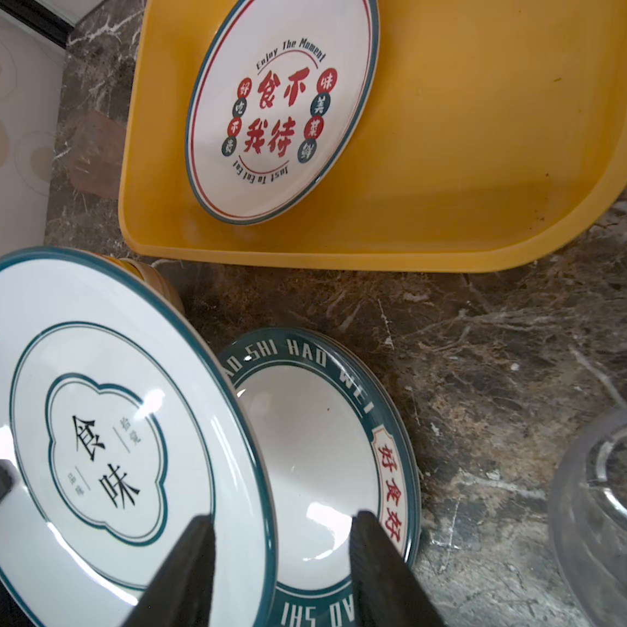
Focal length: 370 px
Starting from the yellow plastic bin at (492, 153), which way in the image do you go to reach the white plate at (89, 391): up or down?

Down.

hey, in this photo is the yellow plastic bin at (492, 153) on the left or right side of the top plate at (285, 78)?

Right.

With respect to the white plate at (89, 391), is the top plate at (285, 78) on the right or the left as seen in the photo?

Right.

